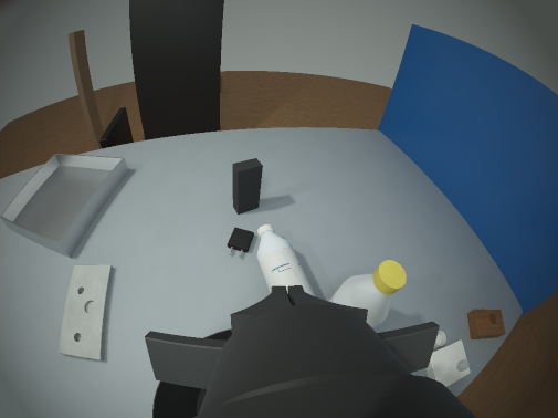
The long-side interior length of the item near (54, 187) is 31.8 centimeters.
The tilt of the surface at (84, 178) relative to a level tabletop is 0°.
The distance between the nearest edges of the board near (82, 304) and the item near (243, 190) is 27.4 centimeters.
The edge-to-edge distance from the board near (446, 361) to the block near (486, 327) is 5.3 centimeters.
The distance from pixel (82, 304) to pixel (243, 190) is 37.1 centimeters.
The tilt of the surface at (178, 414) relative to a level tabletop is 77°.
